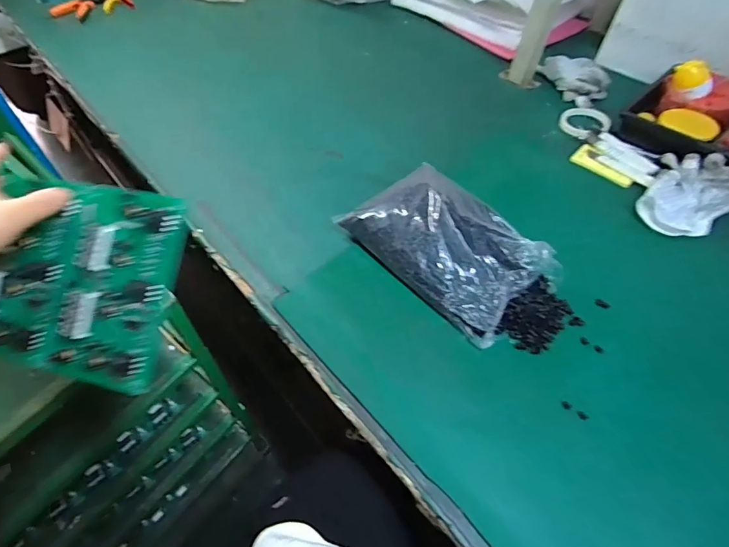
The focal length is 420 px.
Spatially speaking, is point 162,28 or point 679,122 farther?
point 162,28

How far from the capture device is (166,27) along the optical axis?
121.8 centimetres

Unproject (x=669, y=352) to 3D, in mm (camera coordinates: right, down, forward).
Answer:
(580, 153, 871)

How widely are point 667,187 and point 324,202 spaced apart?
0.64m

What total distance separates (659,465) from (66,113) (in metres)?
2.09

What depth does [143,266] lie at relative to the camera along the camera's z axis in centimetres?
33.3

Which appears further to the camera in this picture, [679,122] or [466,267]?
[679,122]

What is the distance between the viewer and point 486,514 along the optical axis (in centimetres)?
48.6

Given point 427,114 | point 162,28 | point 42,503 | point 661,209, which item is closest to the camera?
point 42,503

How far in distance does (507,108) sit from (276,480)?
3.679 ft

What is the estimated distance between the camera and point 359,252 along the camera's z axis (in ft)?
2.30

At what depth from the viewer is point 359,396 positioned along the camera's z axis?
0.55 m

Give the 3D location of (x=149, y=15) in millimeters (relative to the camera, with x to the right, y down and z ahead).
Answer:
(-679, -813, 1241)

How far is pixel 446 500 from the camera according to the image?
1.588 feet

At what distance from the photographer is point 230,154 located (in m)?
0.98

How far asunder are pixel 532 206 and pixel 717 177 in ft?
1.15

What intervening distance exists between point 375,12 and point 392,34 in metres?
0.12

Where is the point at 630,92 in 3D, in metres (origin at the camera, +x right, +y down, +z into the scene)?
(0.565, -0.391, 0.967)

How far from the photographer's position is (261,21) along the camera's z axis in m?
1.25

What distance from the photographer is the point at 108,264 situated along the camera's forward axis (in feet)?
1.09

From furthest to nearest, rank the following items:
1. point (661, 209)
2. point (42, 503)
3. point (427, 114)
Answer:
point (427, 114) > point (661, 209) > point (42, 503)

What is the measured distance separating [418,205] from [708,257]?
49.4 cm

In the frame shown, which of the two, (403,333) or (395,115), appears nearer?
(403,333)
